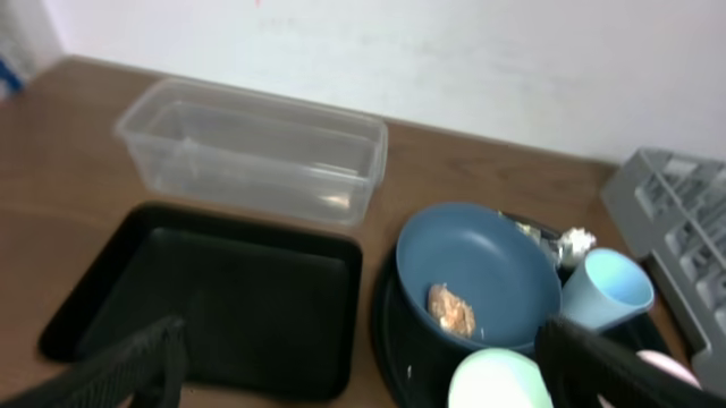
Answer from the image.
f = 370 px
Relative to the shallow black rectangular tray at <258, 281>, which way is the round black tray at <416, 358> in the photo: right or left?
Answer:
right
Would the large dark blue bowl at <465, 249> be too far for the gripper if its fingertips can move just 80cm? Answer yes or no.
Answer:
no
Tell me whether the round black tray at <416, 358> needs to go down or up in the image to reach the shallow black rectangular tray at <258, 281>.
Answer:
up
